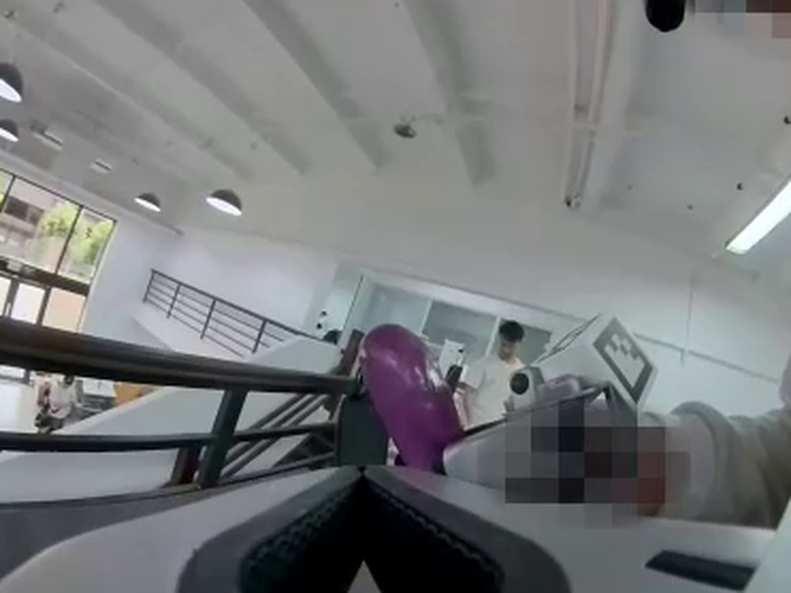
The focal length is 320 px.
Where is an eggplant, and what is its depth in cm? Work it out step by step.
Position in the image: (408, 393)
Endpoints: (378, 414), (441, 383)
Size in pixels = √((441 - 378)² + (414 - 383)²) = 70 px
True size ≈ 4.0 cm
Depth = focal length × true size / size in pixels = 320 × 4.0 / 70 = 18.3 cm
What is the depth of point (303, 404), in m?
3.562
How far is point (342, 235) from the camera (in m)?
4.477
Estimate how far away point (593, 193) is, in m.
2.798
